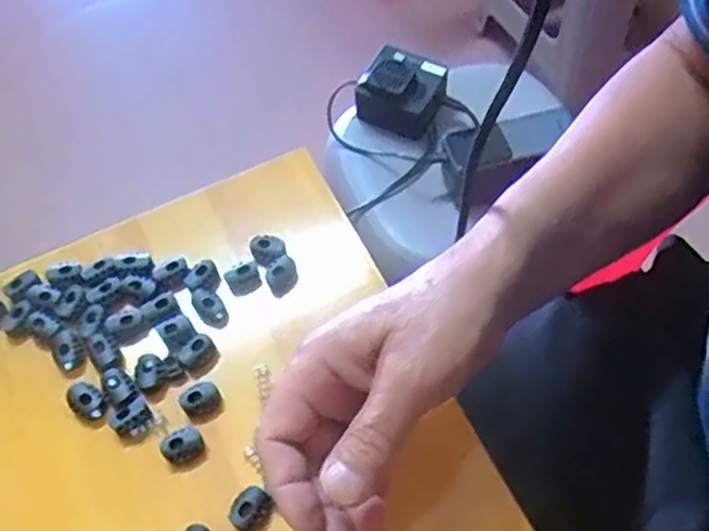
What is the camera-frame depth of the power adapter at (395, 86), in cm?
76.3
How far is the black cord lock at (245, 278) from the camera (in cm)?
42.5
